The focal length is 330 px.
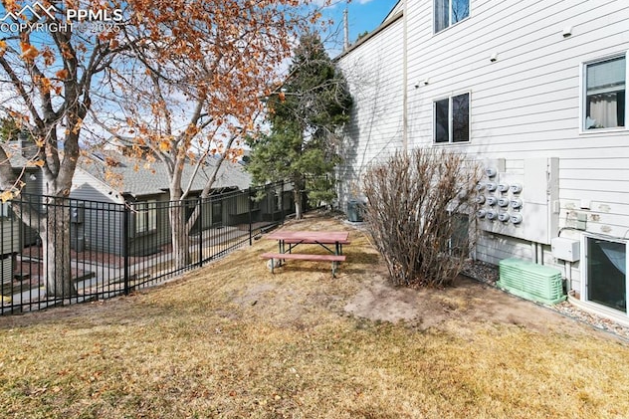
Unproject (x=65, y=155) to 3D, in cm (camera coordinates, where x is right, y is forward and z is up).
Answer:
(-531, 701, 115)

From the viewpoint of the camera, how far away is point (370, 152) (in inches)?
487

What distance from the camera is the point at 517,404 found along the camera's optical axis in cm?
303

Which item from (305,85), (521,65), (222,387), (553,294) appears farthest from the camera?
(305,85)

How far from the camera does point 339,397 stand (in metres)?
3.13

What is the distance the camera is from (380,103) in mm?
11593

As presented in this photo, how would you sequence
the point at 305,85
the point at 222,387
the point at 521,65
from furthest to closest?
the point at 305,85 > the point at 521,65 > the point at 222,387

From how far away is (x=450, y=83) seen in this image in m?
8.08

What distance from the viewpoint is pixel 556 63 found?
5.70m

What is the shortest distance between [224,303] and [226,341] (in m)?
1.66

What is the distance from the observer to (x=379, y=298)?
5.64m

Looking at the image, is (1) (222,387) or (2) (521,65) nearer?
(1) (222,387)

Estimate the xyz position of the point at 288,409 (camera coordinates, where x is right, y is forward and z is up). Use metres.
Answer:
(-0.24, 2.94, -1.80)

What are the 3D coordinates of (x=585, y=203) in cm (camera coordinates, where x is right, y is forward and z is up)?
(441, 529, 10)

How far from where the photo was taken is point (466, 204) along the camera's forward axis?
6.29 m

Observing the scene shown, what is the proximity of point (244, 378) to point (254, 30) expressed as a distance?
8.04 m

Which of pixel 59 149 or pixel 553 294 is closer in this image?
pixel 553 294

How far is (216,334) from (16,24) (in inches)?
251

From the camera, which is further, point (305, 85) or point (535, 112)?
point (305, 85)

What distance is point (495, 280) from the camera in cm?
652

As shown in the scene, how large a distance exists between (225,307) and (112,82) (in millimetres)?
5910

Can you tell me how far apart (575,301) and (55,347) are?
7416 mm

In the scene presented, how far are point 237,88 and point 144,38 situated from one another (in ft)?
9.14
